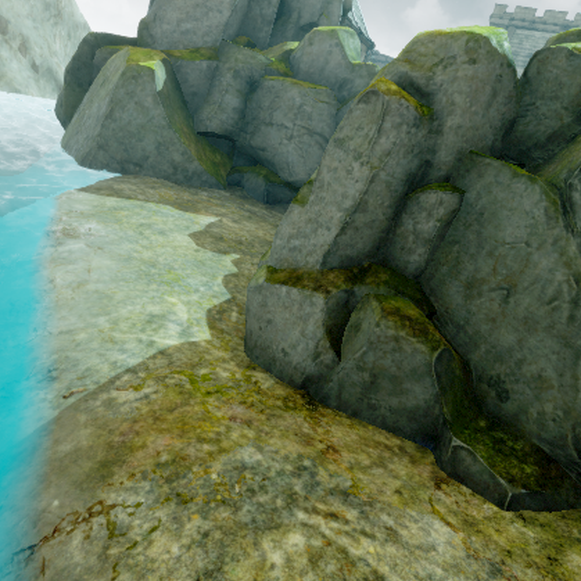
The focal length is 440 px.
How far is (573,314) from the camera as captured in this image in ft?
18.3

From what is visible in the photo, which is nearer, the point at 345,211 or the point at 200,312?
the point at 345,211

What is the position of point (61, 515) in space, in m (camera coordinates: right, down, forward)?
(-2.33, 2.23, 4.60)

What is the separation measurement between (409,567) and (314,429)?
1977 mm

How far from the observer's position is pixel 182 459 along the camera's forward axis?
508cm

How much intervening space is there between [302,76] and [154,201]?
10.1 meters

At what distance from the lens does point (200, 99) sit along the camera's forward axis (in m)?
21.3

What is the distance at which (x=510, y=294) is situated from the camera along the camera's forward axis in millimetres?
6090

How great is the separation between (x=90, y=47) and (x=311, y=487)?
26982mm

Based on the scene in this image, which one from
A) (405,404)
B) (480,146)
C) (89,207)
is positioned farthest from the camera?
(89,207)

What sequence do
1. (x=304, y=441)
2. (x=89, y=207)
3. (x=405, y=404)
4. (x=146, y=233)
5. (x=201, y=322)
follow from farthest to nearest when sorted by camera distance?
(x=89, y=207) → (x=146, y=233) → (x=201, y=322) → (x=405, y=404) → (x=304, y=441)

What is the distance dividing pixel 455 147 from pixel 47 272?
8.30 meters

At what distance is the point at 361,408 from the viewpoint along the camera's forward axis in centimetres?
650

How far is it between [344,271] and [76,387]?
4.31 meters

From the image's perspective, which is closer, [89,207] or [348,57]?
[89,207]

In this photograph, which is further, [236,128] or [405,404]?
[236,128]

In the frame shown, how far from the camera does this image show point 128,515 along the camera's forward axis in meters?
4.50

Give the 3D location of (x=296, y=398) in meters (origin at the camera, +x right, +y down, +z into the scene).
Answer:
(0.05, 1.53, 6.75)

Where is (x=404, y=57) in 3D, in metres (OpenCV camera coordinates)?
(1.81, -3.76, 6.89)

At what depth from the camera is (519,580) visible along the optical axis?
455 cm

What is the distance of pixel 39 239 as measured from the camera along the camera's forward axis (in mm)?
10785

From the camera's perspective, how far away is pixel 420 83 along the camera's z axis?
651 centimetres

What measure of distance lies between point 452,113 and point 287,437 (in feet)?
16.4
